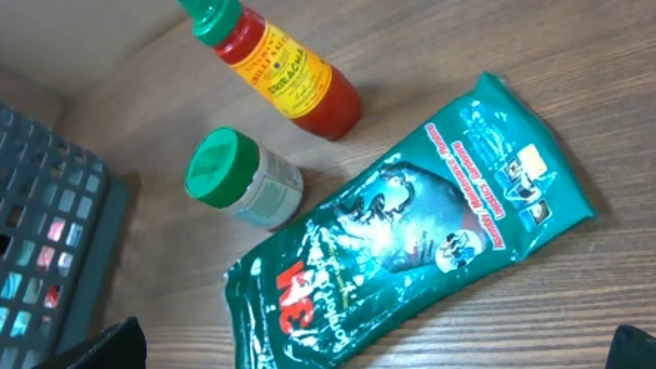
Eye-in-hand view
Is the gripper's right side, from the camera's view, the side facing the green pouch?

Yes

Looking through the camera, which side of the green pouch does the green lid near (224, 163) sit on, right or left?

Left

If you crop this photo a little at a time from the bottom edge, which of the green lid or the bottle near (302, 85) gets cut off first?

The green lid

